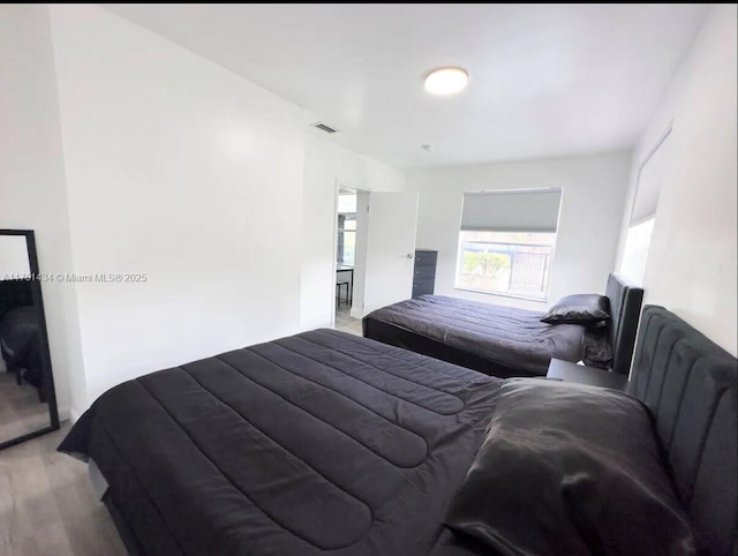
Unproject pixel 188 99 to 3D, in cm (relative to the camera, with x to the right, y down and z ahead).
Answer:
(-115, -114, 195)

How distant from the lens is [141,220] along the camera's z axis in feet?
6.01

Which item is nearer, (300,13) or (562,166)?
(300,13)

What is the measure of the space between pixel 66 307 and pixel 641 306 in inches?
127

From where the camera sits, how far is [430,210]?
469cm

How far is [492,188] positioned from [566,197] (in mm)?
872

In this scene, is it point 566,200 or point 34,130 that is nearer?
point 34,130

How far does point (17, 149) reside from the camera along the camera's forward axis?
1.66 m

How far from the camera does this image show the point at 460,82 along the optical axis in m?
1.99

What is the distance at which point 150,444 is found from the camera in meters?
1.02

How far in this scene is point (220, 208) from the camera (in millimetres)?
2217

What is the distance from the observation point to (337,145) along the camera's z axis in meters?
3.70

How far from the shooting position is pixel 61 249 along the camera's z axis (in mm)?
1709

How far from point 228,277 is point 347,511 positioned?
6.46 ft

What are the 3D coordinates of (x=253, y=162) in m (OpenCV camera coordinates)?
(-0.90, -0.90, 2.38)

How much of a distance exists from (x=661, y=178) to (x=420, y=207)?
326 centimetres

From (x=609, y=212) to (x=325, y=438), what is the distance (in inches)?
155

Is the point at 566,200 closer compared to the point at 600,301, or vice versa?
the point at 600,301

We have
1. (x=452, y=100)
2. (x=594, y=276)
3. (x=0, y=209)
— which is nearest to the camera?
(x=0, y=209)

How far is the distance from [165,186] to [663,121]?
3038 millimetres

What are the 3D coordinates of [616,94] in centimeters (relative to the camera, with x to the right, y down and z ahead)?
(163, -121, 201)

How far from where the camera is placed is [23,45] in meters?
1.55

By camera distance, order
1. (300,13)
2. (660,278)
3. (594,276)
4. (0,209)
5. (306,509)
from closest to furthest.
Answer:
(300,13) → (306,509) → (660,278) → (0,209) → (594,276)
